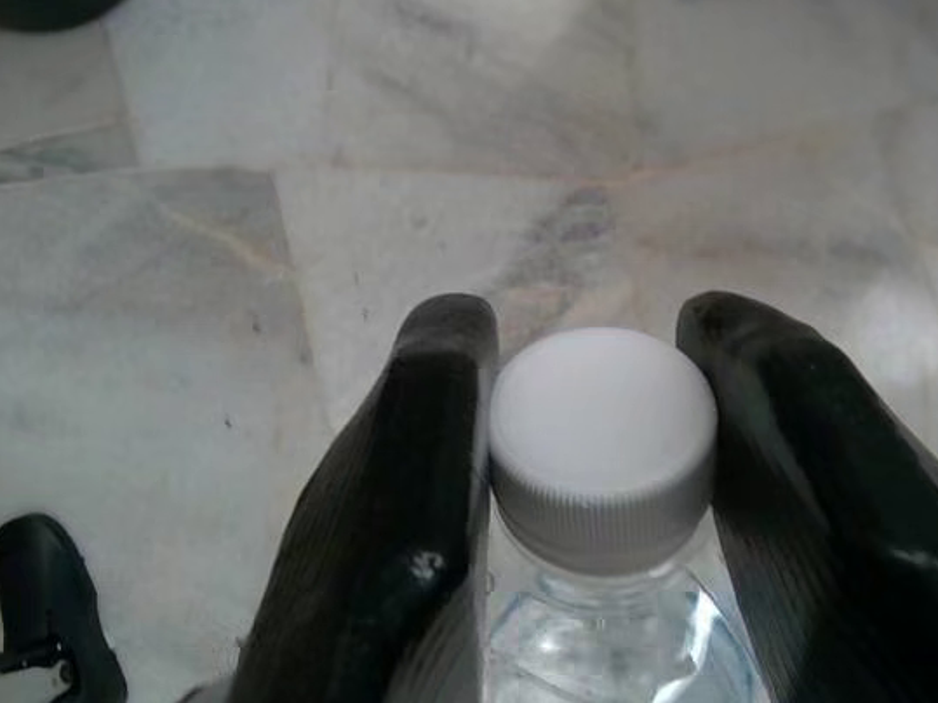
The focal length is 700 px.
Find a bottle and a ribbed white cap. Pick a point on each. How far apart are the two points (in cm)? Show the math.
Bottle: at (589, 449), depth ≈ 7.6 cm
Ribbed white cap: at (601, 411), depth ≈ 8.1 cm
Difference in the image plane ≈ 0.4 cm
Depth difference = 8.1 − 7.6 = 0.5 cm
Straight-line distance = √(difference in the image plane² + depth difference²) = √(0.4² + 0.5²) = 0.6 cm
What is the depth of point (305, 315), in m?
0.685
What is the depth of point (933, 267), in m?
0.761
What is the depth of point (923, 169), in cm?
79.9
